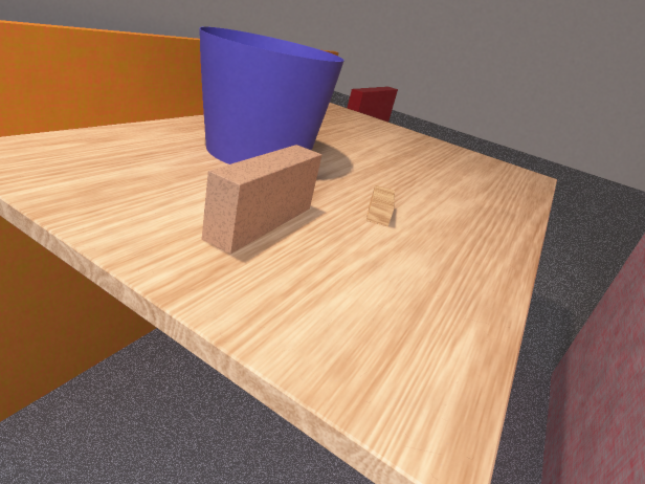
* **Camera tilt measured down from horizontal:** 29°
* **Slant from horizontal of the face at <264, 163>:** 0°
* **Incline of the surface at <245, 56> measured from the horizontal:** 84°
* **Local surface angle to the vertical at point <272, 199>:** 0°
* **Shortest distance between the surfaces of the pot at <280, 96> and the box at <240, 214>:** 0.093 metres
